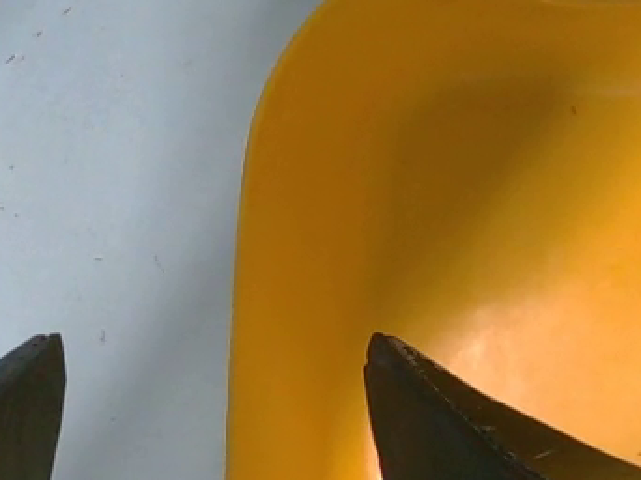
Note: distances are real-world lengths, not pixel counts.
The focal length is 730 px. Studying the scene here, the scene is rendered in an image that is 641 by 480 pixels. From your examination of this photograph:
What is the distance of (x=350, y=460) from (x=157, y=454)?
0.080m

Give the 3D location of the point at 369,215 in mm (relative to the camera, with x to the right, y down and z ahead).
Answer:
(17, -9, 271)

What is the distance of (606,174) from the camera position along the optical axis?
261 millimetres

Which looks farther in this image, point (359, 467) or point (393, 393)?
point (359, 467)

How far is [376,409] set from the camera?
14.4cm

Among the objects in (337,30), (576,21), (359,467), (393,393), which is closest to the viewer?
(393,393)

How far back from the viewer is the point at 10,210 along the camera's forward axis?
0.294 m

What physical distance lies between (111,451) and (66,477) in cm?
2.7

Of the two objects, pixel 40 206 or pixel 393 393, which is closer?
pixel 393 393

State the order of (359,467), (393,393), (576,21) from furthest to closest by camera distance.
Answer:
(359,467) > (576,21) > (393,393)

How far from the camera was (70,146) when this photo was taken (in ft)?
0.941

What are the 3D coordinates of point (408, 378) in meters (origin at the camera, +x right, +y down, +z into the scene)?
(0.014, 0.022, 0.120)

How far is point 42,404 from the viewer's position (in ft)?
0.406

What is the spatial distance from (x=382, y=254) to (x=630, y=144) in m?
0.089

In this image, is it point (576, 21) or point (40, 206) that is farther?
point (40, 206)

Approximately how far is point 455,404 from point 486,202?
0.558ft

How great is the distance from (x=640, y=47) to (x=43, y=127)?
0.711ft

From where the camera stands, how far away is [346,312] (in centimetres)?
27.4

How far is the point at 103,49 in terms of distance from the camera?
28.0cm

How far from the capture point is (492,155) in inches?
10.43

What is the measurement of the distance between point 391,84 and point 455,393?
16.4 cm

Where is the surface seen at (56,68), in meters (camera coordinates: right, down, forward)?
(-0.105, -0.069, 0.283)

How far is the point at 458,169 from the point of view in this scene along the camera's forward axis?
0.876 ft
